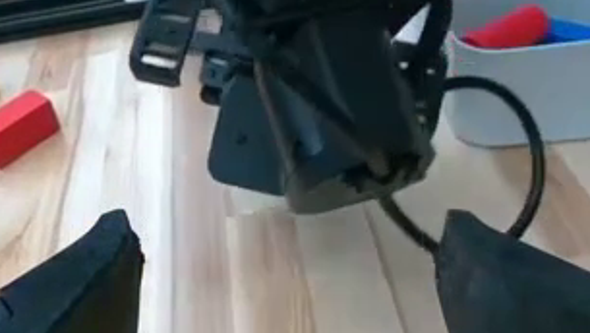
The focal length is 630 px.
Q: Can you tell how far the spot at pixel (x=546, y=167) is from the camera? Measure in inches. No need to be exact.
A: 17 inches
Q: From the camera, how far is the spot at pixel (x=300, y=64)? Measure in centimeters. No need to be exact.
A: 23 centimeters
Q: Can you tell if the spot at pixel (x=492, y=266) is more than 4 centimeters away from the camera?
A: yes
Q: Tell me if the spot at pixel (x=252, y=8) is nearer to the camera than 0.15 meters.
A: no
